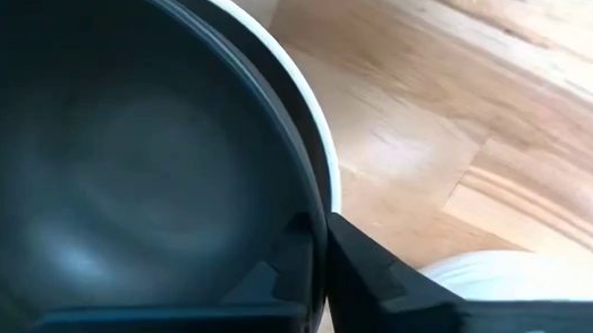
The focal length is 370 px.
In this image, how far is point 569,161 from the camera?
0.18 meters

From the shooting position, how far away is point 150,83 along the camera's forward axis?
11.7 cm

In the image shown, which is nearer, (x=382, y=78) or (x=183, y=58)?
(x=183, y=58)

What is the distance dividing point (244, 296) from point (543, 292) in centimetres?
20.4

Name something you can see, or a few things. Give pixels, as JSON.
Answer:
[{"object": "white bowl", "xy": [307, 110]}]

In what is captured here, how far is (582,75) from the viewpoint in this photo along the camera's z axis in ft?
0.54

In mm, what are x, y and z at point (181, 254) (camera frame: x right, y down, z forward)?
(-43, 33, 136)

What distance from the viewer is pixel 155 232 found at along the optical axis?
136 millimetres

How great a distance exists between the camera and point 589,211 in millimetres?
185

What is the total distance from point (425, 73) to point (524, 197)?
8.1 centimetres

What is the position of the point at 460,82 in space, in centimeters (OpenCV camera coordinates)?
(7.6, -3.9, 17.2)

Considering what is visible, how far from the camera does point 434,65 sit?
6.73 inches

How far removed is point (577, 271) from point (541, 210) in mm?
42

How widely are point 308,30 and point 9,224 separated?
14.5 centimetres

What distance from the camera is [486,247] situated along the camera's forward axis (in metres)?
0.20

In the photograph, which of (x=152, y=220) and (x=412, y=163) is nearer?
(x=152, y=220)

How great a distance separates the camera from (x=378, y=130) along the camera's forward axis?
0.18m

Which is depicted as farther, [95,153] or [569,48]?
[569,48]
